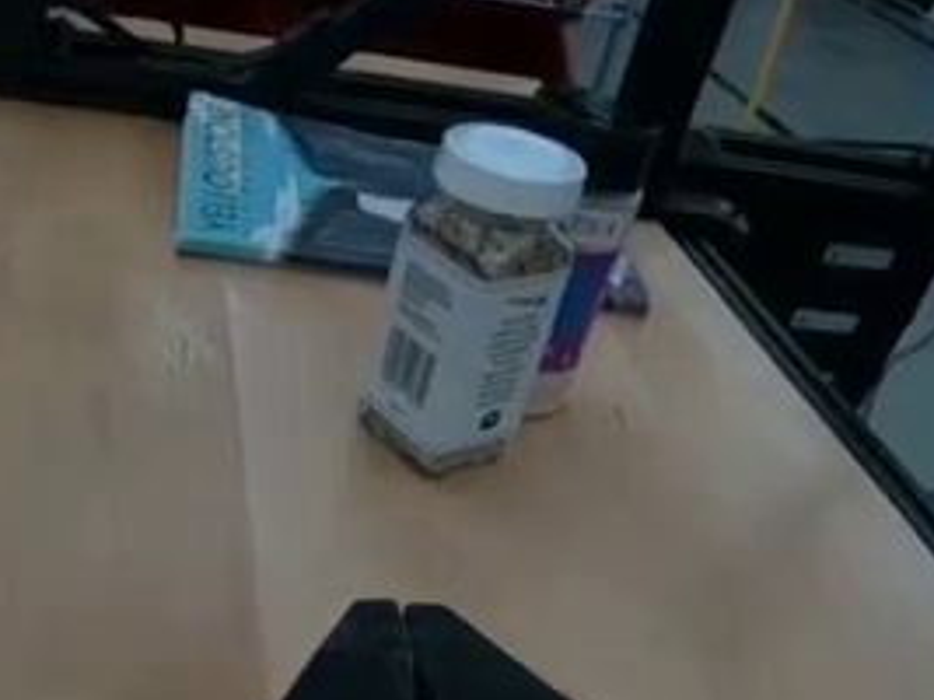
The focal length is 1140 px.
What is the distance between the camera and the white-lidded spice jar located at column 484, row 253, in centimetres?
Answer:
34.1
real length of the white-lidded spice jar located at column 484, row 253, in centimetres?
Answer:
11.1
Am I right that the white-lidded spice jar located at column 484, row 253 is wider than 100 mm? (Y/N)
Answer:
N
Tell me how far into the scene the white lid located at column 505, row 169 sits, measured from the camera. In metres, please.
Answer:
0.330
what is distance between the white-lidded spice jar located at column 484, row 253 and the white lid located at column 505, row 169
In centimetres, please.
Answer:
2.5
